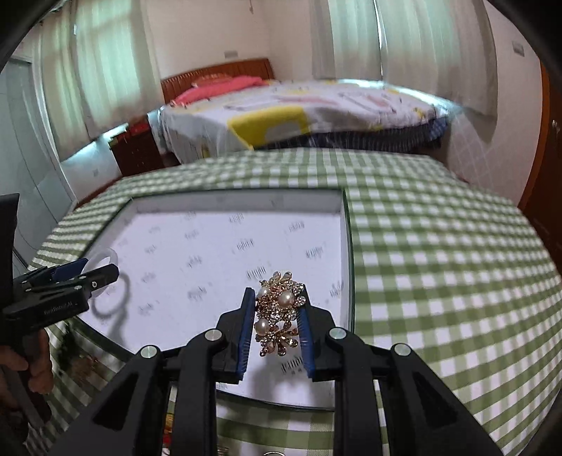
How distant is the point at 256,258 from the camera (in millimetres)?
213

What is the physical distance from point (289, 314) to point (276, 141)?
0.498 meters

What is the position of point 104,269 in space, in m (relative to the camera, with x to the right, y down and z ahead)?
(-0.163, 0.027, 0.159)

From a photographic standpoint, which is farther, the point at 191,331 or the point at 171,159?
the point at 171,159

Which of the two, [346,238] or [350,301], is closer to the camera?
[350,301]

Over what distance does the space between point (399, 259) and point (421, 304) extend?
0.055m

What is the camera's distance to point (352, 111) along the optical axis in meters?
0.591

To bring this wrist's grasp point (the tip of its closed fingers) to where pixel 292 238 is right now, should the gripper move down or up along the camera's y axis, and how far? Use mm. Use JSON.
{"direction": "up", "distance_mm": 40}

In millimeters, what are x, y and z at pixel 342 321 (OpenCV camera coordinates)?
(52, 60, 147)

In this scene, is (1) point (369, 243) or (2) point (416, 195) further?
(2) point (416, 195)

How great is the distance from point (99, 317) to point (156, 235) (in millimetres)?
138

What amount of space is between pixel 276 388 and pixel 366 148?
808 millimetres

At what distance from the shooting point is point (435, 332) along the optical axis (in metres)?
0.129

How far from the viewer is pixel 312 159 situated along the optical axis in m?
0.415

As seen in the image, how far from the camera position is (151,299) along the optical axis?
18.9cm

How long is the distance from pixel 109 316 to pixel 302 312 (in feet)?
0.705

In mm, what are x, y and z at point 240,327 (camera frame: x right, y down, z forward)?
(-13, 34, 81)

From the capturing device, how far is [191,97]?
1569mm

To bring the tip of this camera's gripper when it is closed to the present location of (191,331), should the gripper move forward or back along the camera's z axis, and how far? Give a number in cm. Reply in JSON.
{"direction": "forward", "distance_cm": 3.3}

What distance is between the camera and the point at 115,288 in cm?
20.4

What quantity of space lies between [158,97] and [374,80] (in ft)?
6.769

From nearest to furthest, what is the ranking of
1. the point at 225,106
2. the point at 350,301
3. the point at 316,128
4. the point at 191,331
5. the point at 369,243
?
1. the point at 350,301
2. the point at 191,331
3. the point at 369,243
4. the point at 316,128
5. the point at 225,106

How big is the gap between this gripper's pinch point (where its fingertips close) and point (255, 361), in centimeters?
5.5

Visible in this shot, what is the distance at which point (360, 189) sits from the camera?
0.278 m

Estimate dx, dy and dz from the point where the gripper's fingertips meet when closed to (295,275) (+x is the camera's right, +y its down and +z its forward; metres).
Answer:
(0.018, -0.006, 0.062)

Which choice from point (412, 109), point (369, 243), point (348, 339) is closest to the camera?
point (348, 339)

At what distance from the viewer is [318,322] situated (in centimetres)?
8.4
